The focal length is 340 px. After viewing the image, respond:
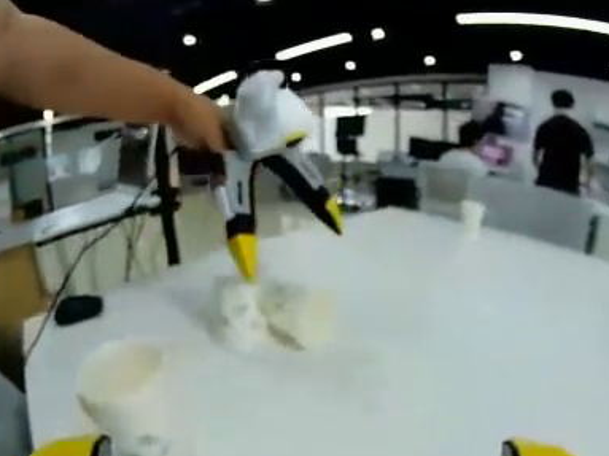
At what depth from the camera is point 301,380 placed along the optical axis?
0.359 meters

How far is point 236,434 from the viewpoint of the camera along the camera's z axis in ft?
0.904

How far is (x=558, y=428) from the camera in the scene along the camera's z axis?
24.2cm

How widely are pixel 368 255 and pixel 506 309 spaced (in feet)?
1.204

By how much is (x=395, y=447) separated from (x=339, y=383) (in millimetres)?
110

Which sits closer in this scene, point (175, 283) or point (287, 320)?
point (287, 320)

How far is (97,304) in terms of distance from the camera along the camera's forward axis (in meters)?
0.498

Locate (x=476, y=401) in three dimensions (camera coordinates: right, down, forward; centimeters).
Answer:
(19.9, 18.7, 30.8)

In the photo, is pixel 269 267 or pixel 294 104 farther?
pixel 269 267

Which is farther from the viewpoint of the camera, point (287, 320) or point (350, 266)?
point (350, 266)

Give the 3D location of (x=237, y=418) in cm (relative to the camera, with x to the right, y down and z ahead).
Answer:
(-6.8, 19.1, 29.6)

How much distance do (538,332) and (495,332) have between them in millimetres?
87

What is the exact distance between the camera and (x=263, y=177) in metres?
5.520

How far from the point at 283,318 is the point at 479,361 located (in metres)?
0.272

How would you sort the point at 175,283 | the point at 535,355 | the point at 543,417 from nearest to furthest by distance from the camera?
the point at 543,417 → the point at 535,355 → the point at 175,283

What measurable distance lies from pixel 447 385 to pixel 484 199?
39.83 inches

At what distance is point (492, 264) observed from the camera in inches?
29.23

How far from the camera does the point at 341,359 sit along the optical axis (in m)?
0.399

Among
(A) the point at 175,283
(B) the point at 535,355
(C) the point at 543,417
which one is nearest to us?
(C) the point at 543,417

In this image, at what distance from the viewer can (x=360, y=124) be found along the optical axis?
16.979 ft

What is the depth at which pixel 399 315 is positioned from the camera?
1.688 feet

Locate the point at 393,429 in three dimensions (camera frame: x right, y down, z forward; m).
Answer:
(0.091, 0.195, 0.279)

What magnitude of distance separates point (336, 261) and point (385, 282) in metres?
0.149
